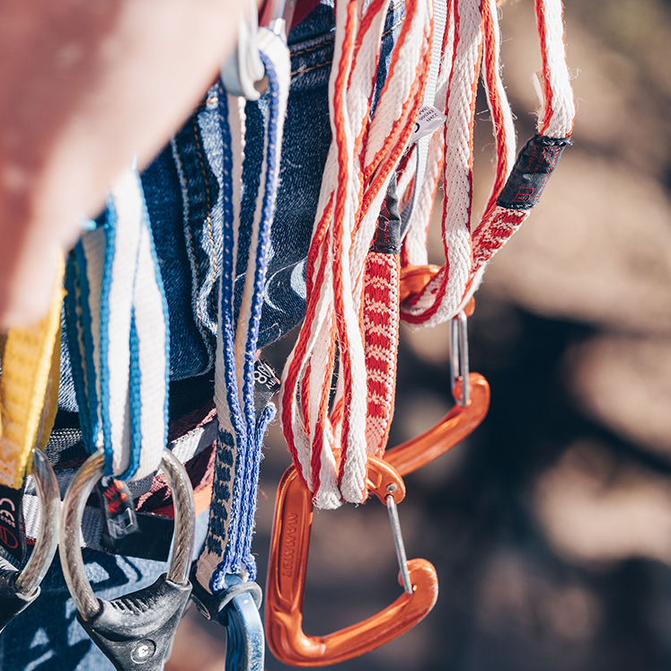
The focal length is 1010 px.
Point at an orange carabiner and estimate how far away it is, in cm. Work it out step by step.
Location: (295, 578)
Edges: (292, 466), (342, 660)
Apparent size = √((342 − 292)² + (660 − 466)²) = 200 px
Actual size ≈ 9.3 cm
Depth = focal length × actual size ÷ apparent size = 1010 × 9.3 ÷ 200 = 47.0 cm
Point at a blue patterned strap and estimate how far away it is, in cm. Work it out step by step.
Location: (242, 329)
Edges: (219, 589), (264, 28)
Apparent size = √((264 − 219)² + (589 − 28)²) = 563 px
Actual size ≈ 21.4 cm
Depth = focal length × actual size ÷ apparent size = 1010 × 21.4 ÷ 563 = 38.4 cm
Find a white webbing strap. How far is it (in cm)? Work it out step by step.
Location: (119, 335)
Edges: (116, 184), (124, 478)
Apparent size = √((124 − 116)² + (478 − 184)²) = 294 px
Actual size ≈ 10.1 cm
Depth = focal length × actual size ÷ apparent size = 1010 × 10.1 ÷ 294 = 34.7 cm
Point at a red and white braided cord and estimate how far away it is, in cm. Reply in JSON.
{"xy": [357, 219], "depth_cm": 39.8}
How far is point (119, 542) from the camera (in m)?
0.423
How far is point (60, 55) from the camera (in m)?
0.242
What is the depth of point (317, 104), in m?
0.379
